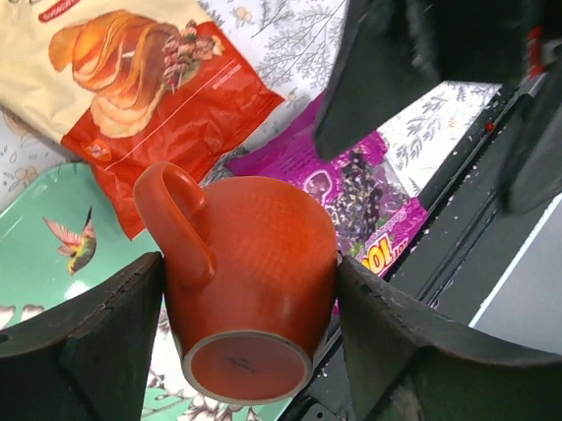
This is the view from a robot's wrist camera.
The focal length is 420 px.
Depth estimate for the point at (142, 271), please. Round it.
12 cm
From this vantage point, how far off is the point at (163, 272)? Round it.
14 cm
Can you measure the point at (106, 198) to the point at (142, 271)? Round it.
26 cm
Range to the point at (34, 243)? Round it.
34 cm
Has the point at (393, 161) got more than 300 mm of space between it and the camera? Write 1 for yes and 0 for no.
1
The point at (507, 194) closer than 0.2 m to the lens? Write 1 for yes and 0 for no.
1
